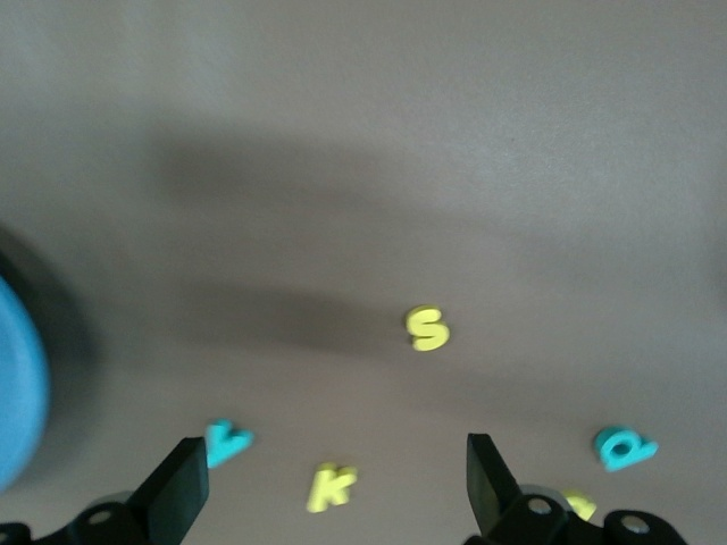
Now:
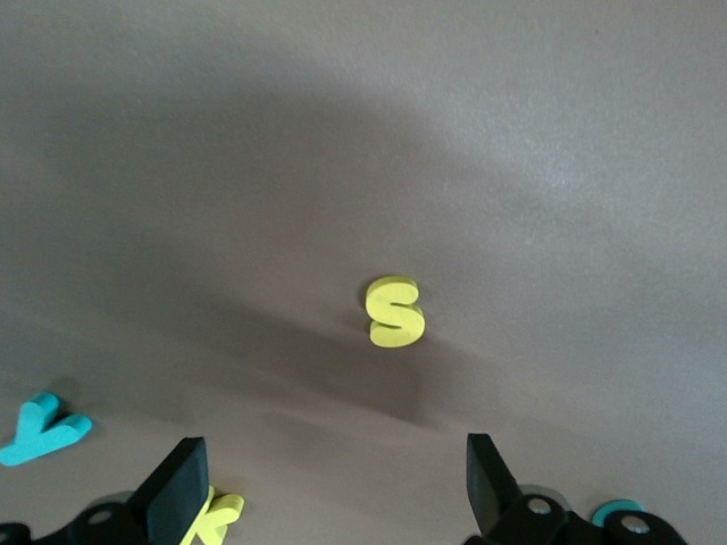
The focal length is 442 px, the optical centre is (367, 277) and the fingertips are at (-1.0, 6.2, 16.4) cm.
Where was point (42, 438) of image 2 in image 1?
[226, 446]
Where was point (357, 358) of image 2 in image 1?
[407, 361]
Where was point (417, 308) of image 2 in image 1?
[443, 322]
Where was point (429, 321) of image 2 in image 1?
[451, 329]
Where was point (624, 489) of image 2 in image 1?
[609, 420]
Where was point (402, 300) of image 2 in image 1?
[431, 320]
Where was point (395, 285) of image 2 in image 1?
[424, 311]
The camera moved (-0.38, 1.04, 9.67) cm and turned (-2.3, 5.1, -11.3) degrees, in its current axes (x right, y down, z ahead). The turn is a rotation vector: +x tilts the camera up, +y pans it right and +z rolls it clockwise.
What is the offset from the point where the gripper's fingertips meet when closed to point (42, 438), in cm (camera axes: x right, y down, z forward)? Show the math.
Same point in image 1: (226, 446)
Lens distortion: small
With the camera's turn undone = (226, 446) rotated by (2.3, -5.1, 11.3) degrees = (154, 396)
Parallax in x = 154 − 42 = 112 px
Pixels from centre = 154 − 367 = -213 px
Depth = (focal length × move right − pixels from centre × move ahead) / parallax = (442 × (-0.38) − (-213) × 9.67) / 112 = (-167.96 − (-2059.71)) / 112 = 1891.75 / 112 = 16.9 cm
Right of the camera ≈ -12.6 cm
Down from the camera ≈ 6.3 cm
From the fingertips = (right, down, depth) − fingertips = (-12.6, 6.3, 16.9) − (-1.0, 6.2, 16.4) = (-11.6, 0.1, 0.5) cm
Would closing now pinch that exact spot? no
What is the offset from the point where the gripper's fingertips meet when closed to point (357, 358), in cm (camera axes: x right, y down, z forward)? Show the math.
Same point in image 1: (407, 361)
Lens distortion: small, but the point shifts too little to triangulate reliably
Depth ≈ 16.8 cm
Right of the camera = (x − centre x) × depth / focal length = (357 − 367) × 16.8 / 442 = -0.4 cm
Down from the camera = (y − centre y) × depth / focal length = (358 − 277) × 16.8 / 442 = 3.1 cm
From the fingertips = (right, down, depth) − fingertips = (-0.4, 3.1, 16.8) − (-1.0, 6.2, 16.4) = (0.6, -3.1, 0.4) cm
Would closing now pinch that exact spot? no
